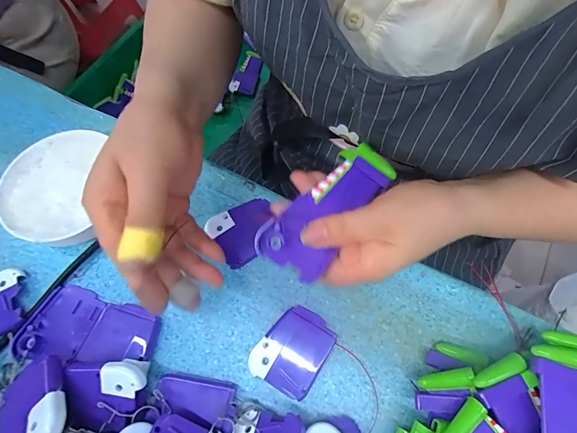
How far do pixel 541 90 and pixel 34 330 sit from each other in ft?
1.301

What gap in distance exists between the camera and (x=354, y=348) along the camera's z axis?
26.2 centimetres

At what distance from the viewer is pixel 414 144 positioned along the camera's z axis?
0.241m

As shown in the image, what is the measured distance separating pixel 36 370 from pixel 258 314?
0.151 meters

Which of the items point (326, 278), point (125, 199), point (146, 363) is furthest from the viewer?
point (146, 363)

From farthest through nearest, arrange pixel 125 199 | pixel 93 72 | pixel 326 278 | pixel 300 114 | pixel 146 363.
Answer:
pixel 93 72
pixel 300 114
pixel 146 363
pixel 326 278
pixel 125 199

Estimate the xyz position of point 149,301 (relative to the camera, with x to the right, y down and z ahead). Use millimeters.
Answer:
(-89, 55, 225)

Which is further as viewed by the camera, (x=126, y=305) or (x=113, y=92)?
(x=113, y=92)

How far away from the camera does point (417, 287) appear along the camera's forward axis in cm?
27.6

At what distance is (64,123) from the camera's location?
36.7 centimetres

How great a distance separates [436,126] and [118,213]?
21.1cm

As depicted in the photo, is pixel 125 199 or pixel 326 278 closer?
pixel 125 199

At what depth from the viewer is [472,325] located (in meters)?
0.259

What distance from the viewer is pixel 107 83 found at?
719 millimetres

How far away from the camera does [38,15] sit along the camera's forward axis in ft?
2.121

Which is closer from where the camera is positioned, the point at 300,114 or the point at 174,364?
the point at 174,364

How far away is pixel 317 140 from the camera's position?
34.4 centimetres

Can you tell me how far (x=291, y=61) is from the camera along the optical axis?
26.8 centimetres

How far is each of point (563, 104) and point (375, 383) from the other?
227 millimetres

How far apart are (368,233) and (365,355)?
0.364 feet

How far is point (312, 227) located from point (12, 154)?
1.046ft

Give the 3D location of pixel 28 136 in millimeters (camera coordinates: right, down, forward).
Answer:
(-259, -80, 364)

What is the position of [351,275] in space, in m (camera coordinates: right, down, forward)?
(0.045, 0.041, 0.227)
